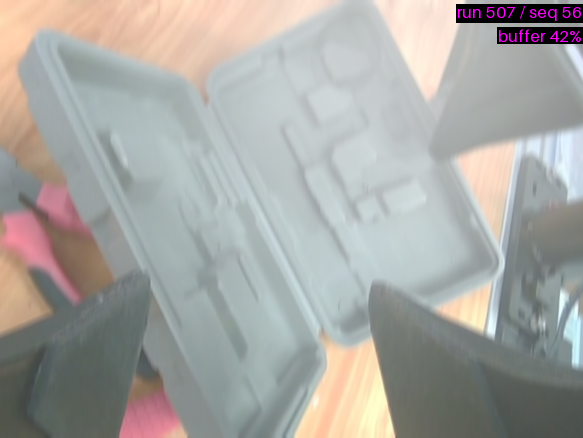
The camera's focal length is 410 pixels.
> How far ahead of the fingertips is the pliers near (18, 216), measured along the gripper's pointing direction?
about 0.048 m
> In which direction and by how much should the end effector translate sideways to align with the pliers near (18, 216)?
left 0.117 m
